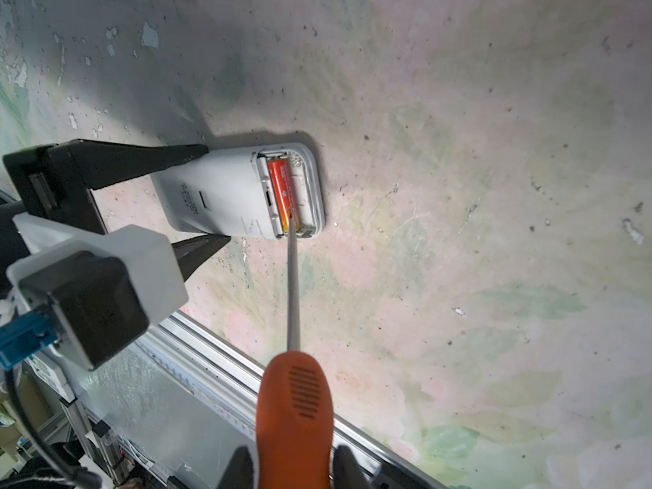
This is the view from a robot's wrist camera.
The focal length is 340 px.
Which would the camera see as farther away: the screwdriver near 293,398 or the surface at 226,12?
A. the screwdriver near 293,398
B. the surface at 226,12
B
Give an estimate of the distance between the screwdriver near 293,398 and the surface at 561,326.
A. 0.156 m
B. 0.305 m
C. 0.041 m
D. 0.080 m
A
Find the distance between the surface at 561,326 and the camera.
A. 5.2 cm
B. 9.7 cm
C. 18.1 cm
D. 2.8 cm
C
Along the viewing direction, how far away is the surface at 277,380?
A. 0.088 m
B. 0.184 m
A
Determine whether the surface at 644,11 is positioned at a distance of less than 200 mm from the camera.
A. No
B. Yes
B
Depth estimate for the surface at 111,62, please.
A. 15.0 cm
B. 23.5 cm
B
